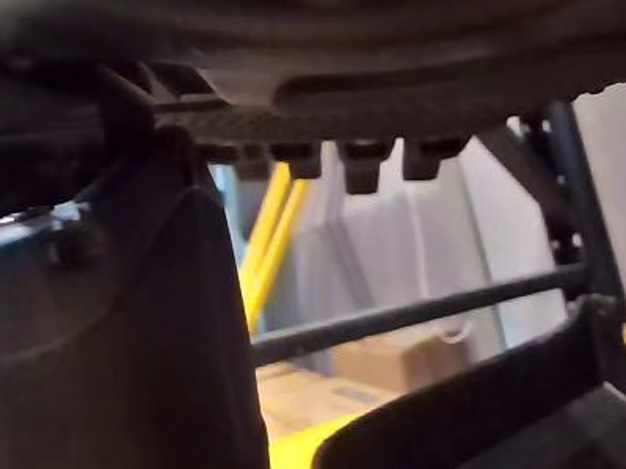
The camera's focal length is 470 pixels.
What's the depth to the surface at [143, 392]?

Maybe 5.8 centimeters.

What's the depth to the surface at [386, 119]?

Maybe 7.6 centimeters.

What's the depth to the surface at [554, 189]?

Maybe 65.9 centimeters.

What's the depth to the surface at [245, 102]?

Maybe 6.9 centimeters.

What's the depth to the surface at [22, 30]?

Maybe 5.2 centimeters.

